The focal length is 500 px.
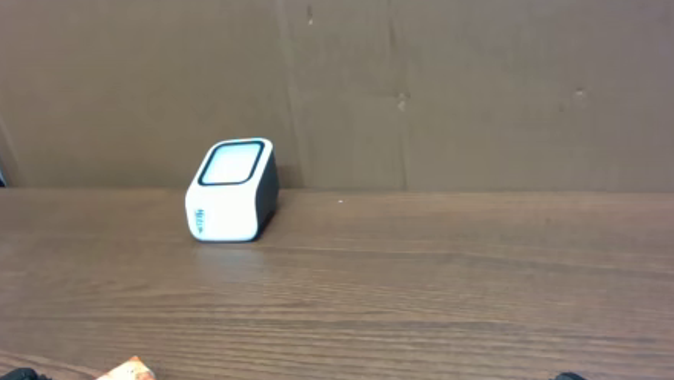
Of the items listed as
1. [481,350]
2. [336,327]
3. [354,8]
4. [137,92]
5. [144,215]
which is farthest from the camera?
[137,92]

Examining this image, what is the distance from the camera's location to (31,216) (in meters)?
0.758

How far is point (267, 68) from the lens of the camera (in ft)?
2.164

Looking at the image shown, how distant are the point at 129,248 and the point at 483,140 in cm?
45.2

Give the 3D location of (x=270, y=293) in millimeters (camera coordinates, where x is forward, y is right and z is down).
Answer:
(471, -64, 99)

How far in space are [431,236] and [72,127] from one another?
2.210ft

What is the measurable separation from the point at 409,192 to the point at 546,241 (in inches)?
7.74

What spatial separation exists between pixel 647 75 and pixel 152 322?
54.3 cm

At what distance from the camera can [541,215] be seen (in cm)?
54.9

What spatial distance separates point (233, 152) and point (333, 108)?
141 mm

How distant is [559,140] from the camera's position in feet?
1.885

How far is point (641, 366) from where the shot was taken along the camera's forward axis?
335 millimetres

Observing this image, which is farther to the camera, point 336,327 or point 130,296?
point 130,296

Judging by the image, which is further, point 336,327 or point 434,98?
point 434,98

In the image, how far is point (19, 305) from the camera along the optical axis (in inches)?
19.99

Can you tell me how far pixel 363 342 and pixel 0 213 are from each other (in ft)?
2.349

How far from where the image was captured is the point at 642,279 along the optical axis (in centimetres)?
42.2

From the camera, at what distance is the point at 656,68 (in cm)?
51.6

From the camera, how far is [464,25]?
1.828ft

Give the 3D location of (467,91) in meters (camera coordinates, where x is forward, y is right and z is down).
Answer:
(0.585, 0.149, -0.113)

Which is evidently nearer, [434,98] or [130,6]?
[434,98]

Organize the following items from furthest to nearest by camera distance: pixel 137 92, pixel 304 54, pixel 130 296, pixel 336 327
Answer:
pixel 137 92 > pixel 304 54 > pixel 130 296 > pixel 336 327

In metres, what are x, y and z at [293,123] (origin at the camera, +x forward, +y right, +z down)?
(0.682, -0.060, -0.090)
